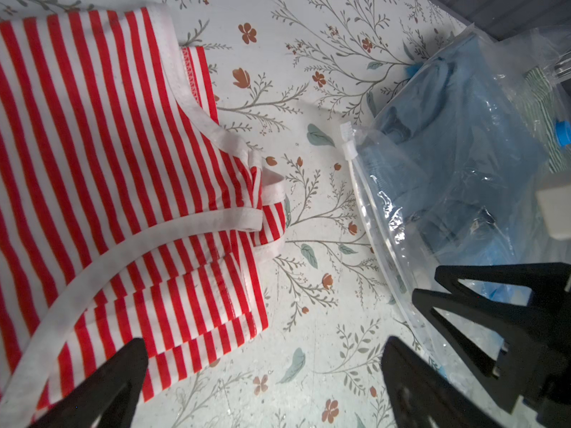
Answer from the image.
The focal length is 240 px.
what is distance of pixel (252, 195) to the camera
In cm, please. 15.1cm
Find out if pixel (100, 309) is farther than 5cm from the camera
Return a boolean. True
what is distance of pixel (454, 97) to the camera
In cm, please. 27.0cm
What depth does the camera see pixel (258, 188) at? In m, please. 0.154m
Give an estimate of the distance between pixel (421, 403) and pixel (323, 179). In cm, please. 16.3cm
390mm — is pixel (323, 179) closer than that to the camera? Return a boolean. True
